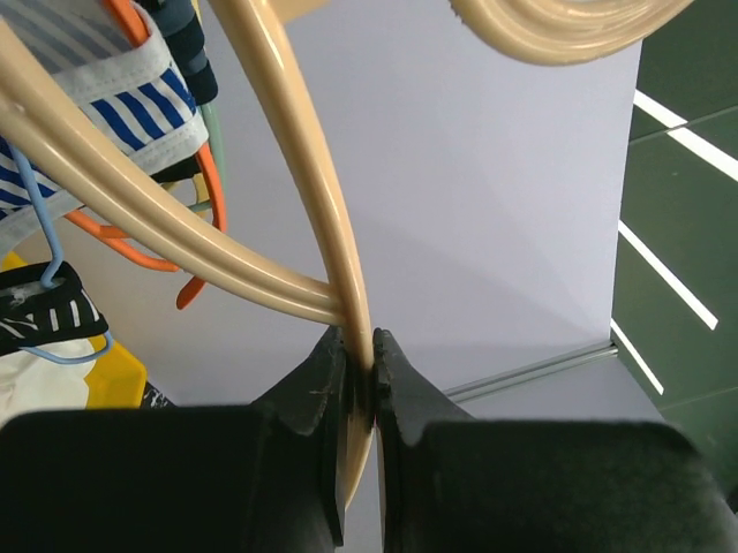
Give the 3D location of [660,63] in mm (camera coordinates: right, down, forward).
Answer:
(530, -397, 813)

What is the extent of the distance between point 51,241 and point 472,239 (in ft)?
2.12

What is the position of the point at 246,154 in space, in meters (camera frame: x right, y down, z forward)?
(-0.166, -0.168, 0.598)

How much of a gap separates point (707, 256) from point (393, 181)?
1.04 meters

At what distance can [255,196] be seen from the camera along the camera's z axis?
64.0 centimetres

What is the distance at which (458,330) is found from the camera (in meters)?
0.92

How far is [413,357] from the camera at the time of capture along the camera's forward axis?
95.4cm

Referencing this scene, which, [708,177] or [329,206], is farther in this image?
[708,177]

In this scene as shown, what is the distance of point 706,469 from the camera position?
33 millimetres

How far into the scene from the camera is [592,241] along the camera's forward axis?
810 mm

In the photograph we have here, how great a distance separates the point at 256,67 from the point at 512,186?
683 millimetres

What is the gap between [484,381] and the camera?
104.7 cm

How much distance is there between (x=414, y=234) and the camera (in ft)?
2.41

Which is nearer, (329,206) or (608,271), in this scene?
(329,206)

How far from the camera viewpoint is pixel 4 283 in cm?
20.3

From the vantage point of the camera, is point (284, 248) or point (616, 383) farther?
point (616, 383)

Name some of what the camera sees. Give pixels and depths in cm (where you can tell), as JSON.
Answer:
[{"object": "cream hanger", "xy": [313, 173]}, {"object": "blue-and-white striped garment", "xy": [128, 104], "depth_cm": 17.0}]

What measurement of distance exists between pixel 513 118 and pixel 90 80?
1.879 ft
